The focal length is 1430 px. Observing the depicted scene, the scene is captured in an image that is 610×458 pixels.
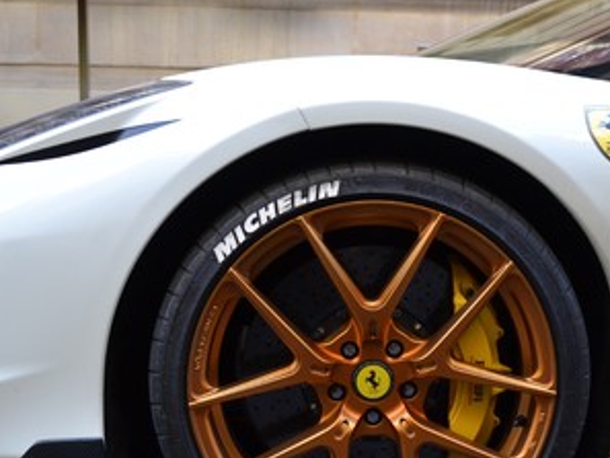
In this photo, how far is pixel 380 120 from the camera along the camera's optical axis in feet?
9.38

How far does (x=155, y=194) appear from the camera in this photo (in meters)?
2.83

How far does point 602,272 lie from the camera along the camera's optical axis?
2.89 m

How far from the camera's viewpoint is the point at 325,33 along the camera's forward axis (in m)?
9.25

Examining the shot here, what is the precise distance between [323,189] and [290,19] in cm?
649

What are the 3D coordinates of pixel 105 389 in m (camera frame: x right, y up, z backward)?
(-0.40, -0.33, -2.94)

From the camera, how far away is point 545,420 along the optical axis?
2.90m

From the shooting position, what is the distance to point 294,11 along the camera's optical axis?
363 inches

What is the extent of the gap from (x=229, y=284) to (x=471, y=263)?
0.50m

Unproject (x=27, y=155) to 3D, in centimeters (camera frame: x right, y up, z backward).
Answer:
(-57, 15, -298)

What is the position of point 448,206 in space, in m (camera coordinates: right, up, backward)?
(0.29, 0.05, -2.86)

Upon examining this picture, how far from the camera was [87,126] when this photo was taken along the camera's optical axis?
9.89 feet

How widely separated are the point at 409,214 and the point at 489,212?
0.53 feet

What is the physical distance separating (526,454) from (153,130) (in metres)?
1.01

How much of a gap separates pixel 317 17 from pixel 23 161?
253 inches

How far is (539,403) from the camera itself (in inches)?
114

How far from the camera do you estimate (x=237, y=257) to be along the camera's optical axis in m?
2.86

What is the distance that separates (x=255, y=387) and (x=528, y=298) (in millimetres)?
580
